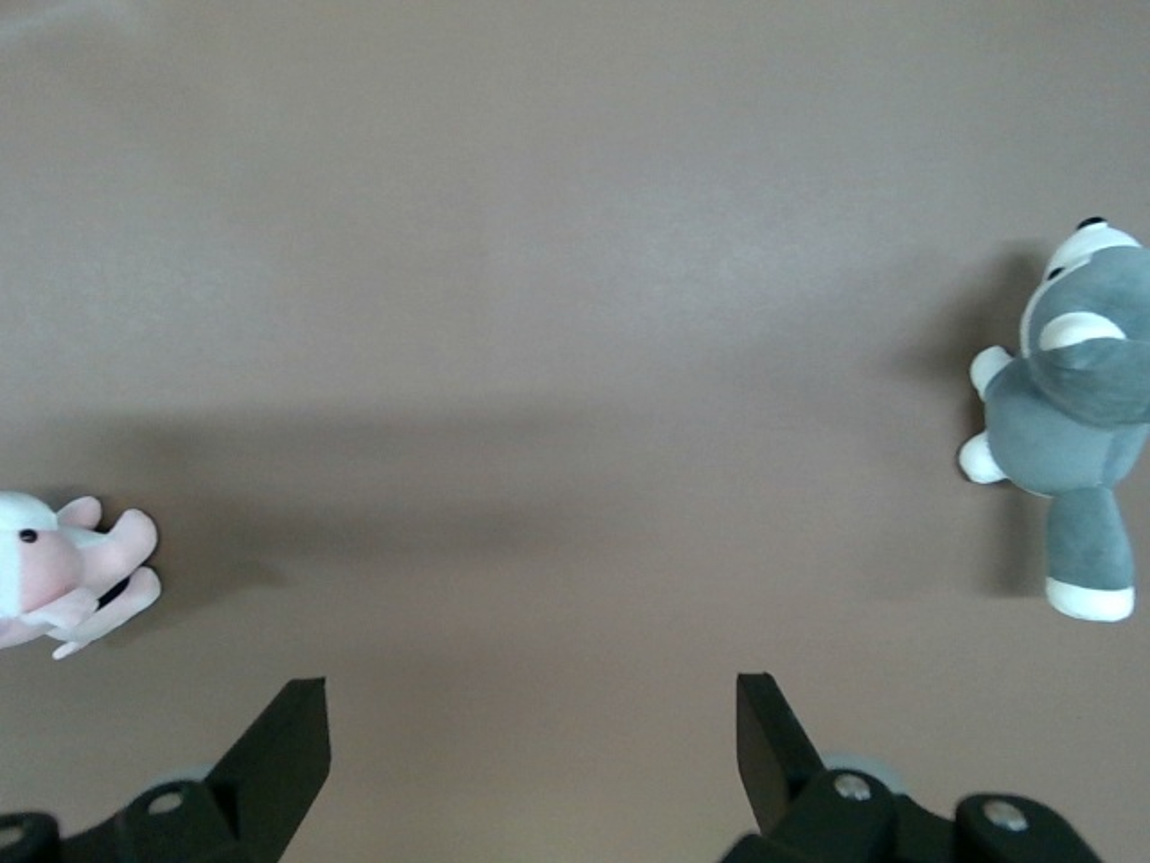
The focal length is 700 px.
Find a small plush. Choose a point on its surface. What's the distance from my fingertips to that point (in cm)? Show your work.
Where the fingertips would meet: pixel (533, 687), depth ≈ 16.4 cm
Small plush: pixel (74, 579), depth ≈ 52.8 cm
Ahead = object depth - fingertip depth = 52.8 - 16.4 = 36.4 cm
Right of the fingertips ≈ -37.6 cm
Down from the fingertips ≈ 5.2 cm
Straight-line distance = sqrt(ahead^2 + right^2 + down^2) = sqrt(36.4^2 + (-37.6)^2 + 5.2^2) = 52.6 cm
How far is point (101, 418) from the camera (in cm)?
61.8
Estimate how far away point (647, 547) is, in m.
0.607
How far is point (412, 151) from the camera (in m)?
0.568
